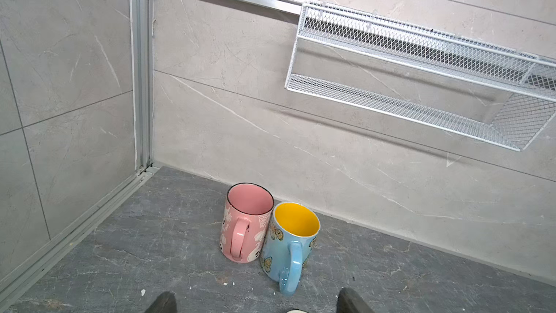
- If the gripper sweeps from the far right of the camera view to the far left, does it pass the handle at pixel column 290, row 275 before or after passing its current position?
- before
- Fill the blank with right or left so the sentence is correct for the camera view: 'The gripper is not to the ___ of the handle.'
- right
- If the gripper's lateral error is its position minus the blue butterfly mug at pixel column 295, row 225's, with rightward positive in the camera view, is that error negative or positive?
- negative
